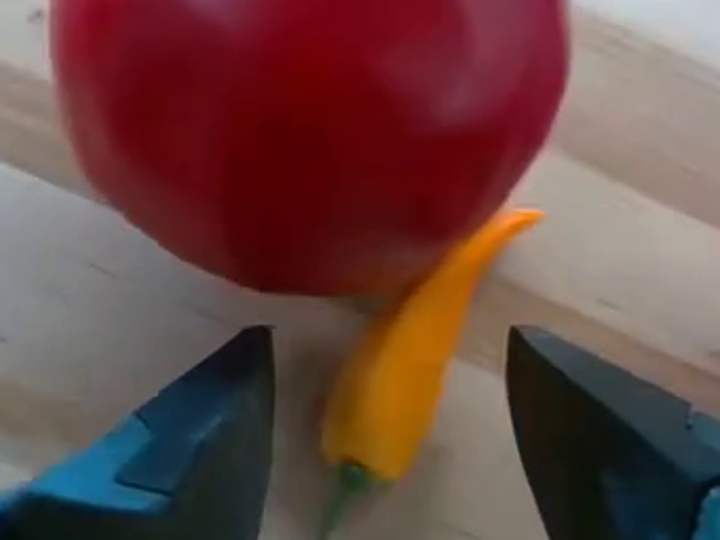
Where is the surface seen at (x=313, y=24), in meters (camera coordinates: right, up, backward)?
(-0.004, 0.024, -0.065)

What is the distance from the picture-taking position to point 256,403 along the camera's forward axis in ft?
0.280

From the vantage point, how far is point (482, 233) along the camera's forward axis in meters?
0.119

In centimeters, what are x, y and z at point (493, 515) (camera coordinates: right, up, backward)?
(2.3, -4.3, -12.2)

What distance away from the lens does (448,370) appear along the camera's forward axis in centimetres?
12.4

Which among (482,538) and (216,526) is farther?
(482,538)

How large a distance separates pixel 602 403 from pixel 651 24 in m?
0.096

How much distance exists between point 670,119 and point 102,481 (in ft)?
0.411

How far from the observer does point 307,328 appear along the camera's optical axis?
4.71 inches

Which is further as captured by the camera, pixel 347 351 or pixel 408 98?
pixel 347 351

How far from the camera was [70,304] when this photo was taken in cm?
11.3

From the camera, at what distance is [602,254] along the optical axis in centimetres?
13.2

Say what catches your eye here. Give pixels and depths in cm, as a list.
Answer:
- red tomato [309,68]: 6.5 cm

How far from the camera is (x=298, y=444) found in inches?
4.62

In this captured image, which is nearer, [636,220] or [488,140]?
[488,140]

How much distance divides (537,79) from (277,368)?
0.066 m

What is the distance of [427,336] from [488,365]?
0.056 feet

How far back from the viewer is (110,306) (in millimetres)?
114
